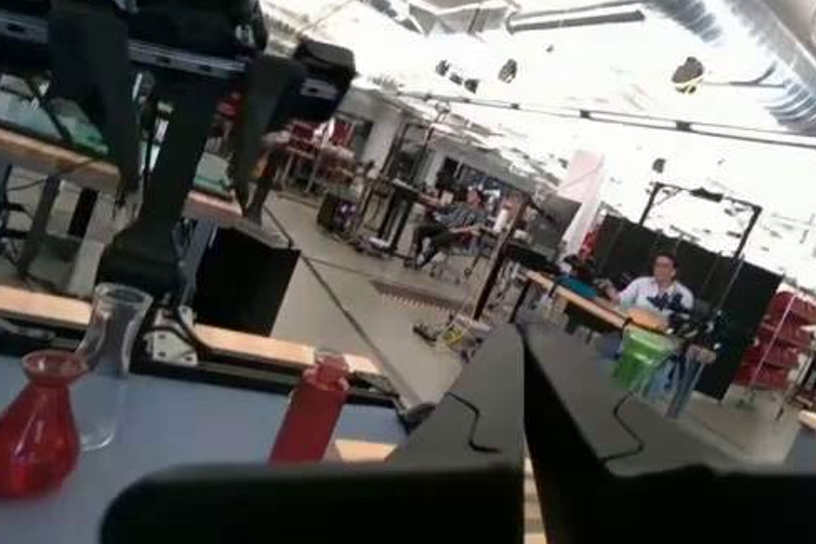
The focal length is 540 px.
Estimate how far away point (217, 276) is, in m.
2.93
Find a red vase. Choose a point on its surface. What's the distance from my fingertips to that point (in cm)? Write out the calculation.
Where the fingertips would meet: at (512, 352), depth ≈ 10.9 cm
Red vase: at (25, 448), depth ≈ 40.3 cm
Ahead = object depth − fingertip depth = 40.3 − 10.9 = 29.4 cm
Right of the fingertips ≈ -33.6 cm
Down from the fingertips ≈ 12.3 cm
Straight-line distance = √(ahead² + right² + down²) = √(29.4² + (-33.6)² + 12.3²) = 46.3 cm
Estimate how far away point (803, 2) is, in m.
3.51
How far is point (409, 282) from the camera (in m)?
5.52
